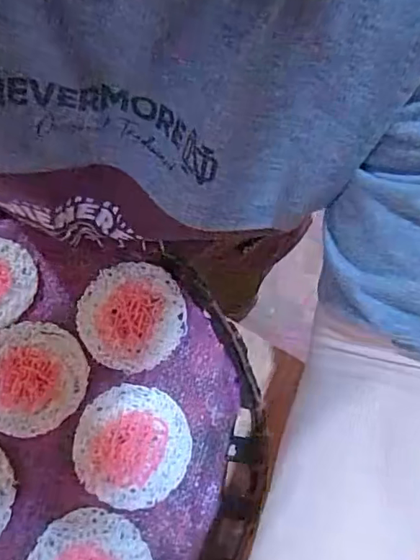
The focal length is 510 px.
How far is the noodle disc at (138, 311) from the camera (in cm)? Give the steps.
Edges: (131, 262), (131, 374)
Physical size ≈ 8.4 cm
Size in pixels = 374 − 262 = 112 px
Distance from the camera = focal length × physical size ÷ size in pixels = 510 × 8.4 ÷ 112 = 38.2 cm
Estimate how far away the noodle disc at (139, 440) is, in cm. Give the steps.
Edges: (130, 384), (130, 511)
Physical size ≈ 8.9 cm
Size in pixels = 511 − 384 = 127 px
Distance from the camera = focal length × physical size ÷ size in pixels = 510 × 8.9 ÷ 127 = 35.7 cm
